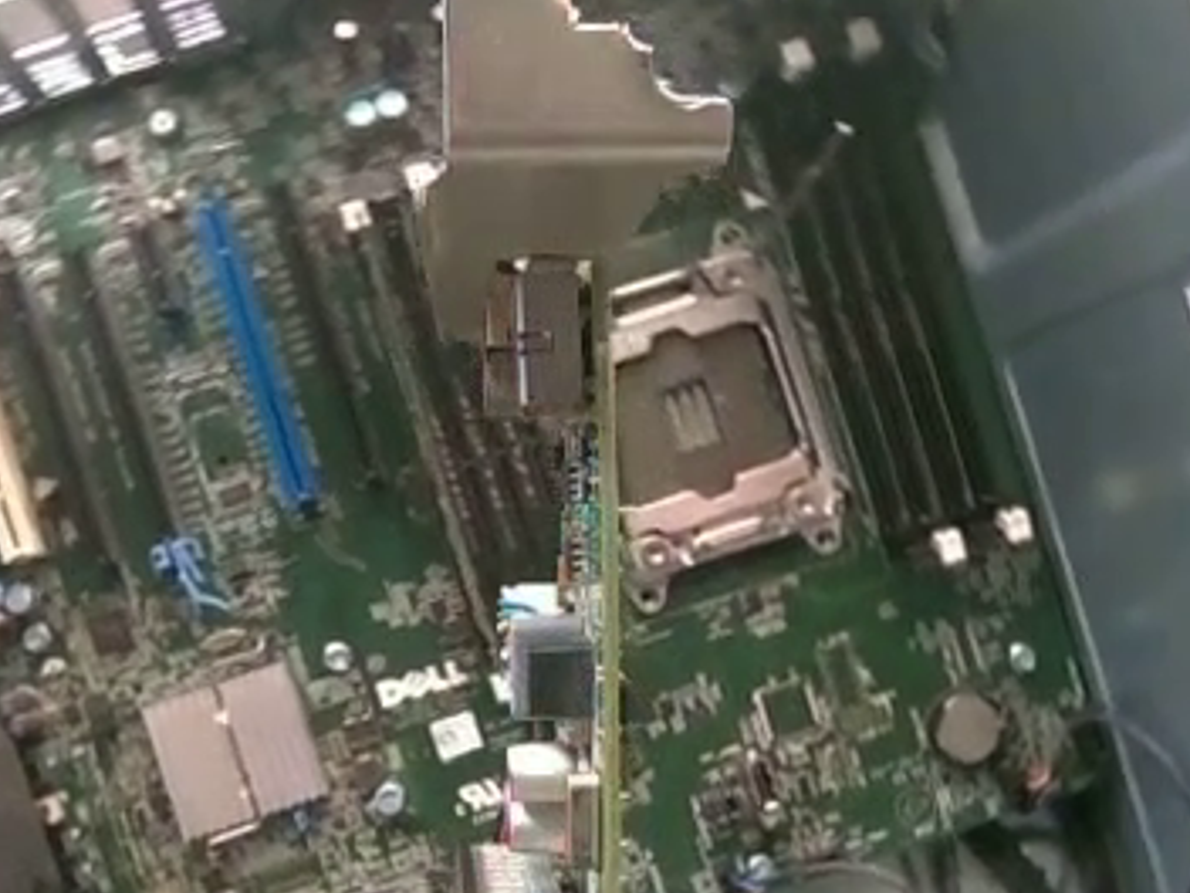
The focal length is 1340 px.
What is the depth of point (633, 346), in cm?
39.0
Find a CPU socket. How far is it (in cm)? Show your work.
Pixel: (728, 475)
Edges: (654, 279), (742, 553)
Apparent size = sqrt((742 - 654)**2 + (553 - 279)**2) = 288 px
Physical size ~ 8.4 cm
Depth = focal length * physical size / apparent size = 1340 * 8.4 / 288 = 39.1 cm
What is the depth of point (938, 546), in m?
0.382
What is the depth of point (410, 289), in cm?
39.0
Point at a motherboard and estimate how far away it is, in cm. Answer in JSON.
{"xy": [224, 519], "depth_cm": 39.2}
